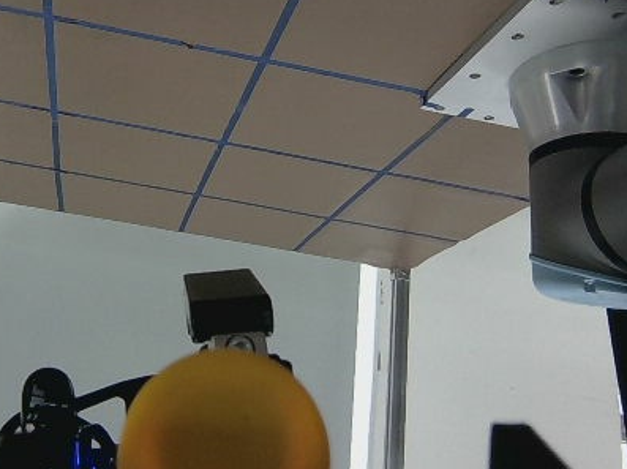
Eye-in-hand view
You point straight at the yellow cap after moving 8 mm to the left and 1 mm down.
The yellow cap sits 161 mm from the camera.
